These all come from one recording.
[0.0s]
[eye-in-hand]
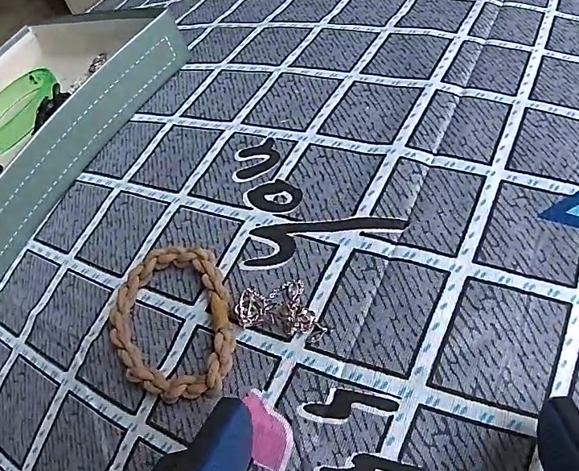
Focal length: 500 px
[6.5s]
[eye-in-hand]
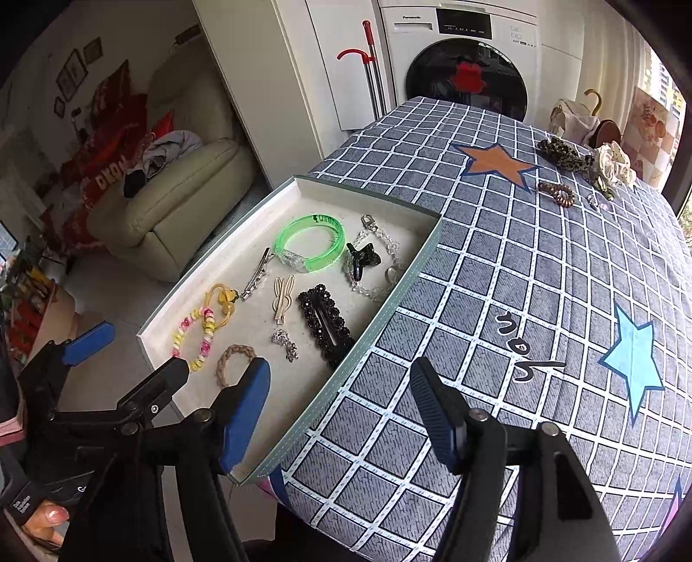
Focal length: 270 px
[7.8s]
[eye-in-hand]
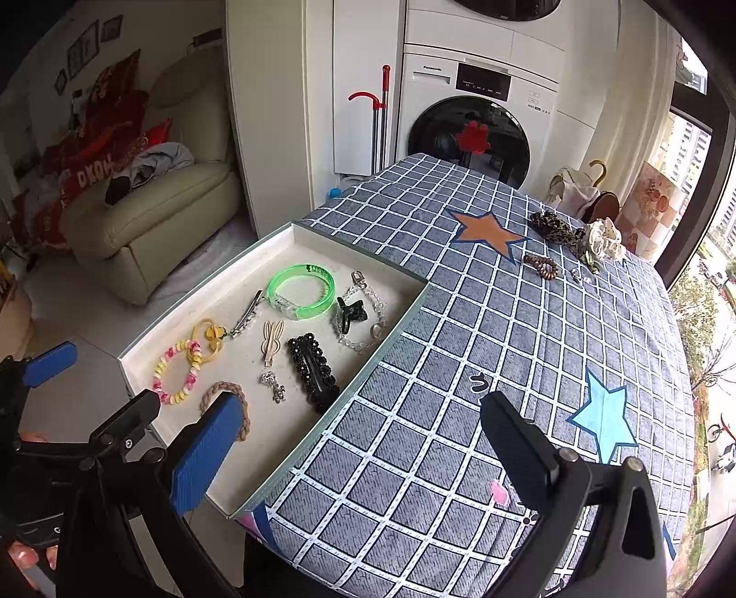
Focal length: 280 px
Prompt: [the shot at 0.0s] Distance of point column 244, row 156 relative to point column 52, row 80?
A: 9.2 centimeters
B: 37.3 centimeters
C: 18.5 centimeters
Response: C

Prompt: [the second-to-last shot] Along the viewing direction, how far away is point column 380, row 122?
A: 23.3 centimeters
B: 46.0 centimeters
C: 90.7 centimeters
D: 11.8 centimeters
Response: B

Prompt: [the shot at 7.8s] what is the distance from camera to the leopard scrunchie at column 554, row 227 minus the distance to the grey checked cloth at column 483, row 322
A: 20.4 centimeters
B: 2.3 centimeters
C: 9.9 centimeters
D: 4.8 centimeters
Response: C

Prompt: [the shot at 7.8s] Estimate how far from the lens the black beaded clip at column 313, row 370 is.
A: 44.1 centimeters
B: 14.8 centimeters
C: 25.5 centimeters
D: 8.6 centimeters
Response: C

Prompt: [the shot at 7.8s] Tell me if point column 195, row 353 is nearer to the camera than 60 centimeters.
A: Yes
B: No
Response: A

